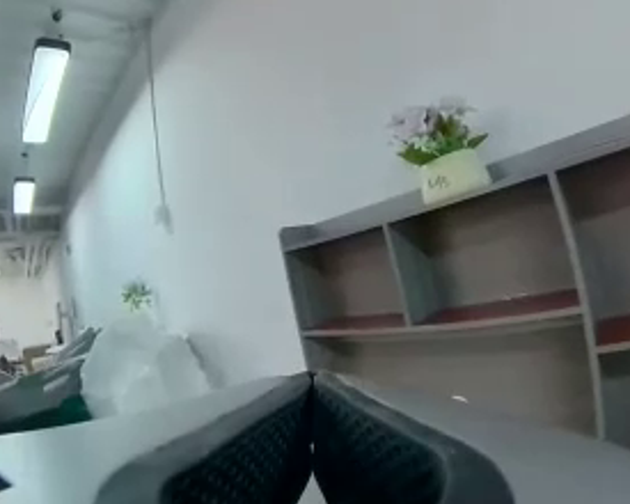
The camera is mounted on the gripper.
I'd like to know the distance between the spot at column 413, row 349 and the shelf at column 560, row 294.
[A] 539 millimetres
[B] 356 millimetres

B

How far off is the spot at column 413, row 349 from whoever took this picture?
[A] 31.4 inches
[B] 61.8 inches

A

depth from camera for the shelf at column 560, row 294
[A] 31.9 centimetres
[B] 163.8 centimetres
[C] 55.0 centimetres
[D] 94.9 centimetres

C

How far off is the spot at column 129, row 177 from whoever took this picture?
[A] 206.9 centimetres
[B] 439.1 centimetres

A

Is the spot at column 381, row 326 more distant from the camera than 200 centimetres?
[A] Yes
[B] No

B

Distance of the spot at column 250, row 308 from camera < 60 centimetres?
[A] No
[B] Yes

A

